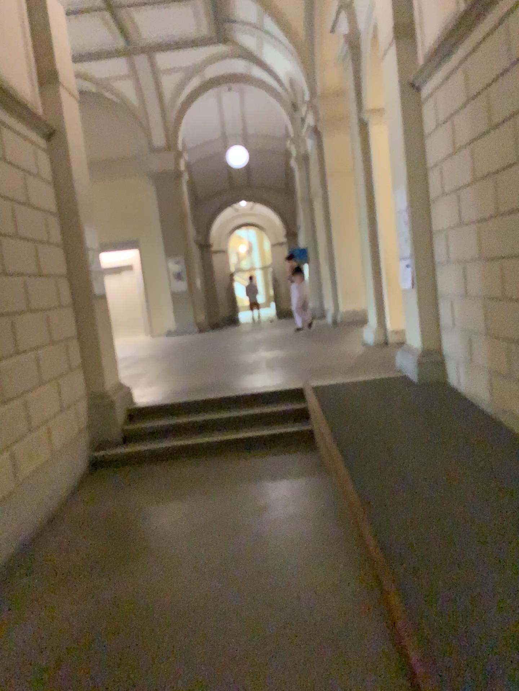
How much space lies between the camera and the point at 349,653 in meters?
2.22

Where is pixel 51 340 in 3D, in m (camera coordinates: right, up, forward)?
(-1.72, 0.03, 4.63)

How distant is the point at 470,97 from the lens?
154 inches

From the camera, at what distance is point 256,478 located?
4.34m

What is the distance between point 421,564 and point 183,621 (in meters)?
1.12

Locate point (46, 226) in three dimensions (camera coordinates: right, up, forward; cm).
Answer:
(-179, 97, 471)

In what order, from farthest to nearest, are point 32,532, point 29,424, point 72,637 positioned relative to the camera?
1. point 29,424
2. point 32,532
3. point 72,637

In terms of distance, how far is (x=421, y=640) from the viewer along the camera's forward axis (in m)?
2.15

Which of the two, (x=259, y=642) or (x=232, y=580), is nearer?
(x=259, y=642)

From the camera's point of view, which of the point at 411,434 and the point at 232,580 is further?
the point at 411,434

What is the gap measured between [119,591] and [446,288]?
3.47 meters

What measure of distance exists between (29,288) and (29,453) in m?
1.24

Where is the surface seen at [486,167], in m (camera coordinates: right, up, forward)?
(1.53, 1.19, 3.83)

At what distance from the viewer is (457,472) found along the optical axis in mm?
3455

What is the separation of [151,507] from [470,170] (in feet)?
10.9

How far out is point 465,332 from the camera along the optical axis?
15.1 ft

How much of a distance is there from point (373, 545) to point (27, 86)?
13.5 feet

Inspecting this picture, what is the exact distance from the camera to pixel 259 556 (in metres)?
3.09

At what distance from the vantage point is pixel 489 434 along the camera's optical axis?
394 cm

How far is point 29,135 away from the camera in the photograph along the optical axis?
4.44 meters

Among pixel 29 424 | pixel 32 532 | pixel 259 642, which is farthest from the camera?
pixel 29 424

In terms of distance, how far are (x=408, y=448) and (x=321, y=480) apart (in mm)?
674
